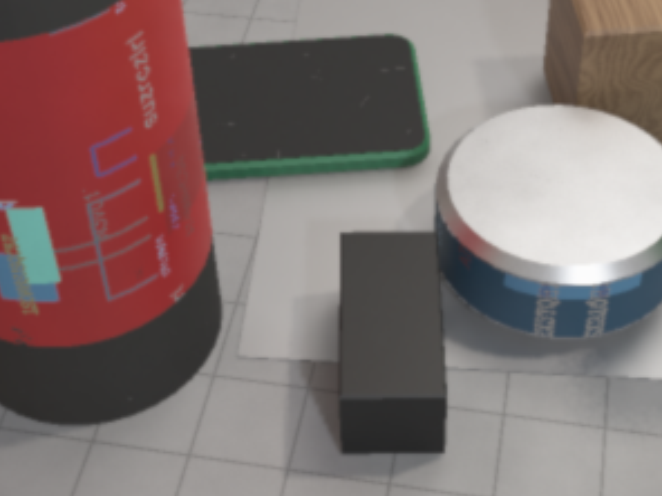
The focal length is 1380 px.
What's the depth to the spot at (211, 141)?
20.4 inches
Is the spot at (202, 88) further back in the scene than the spot at (117, 126)?
Yes
How far from the camera would you say the spot at (459, 249) is?
17.7 inches
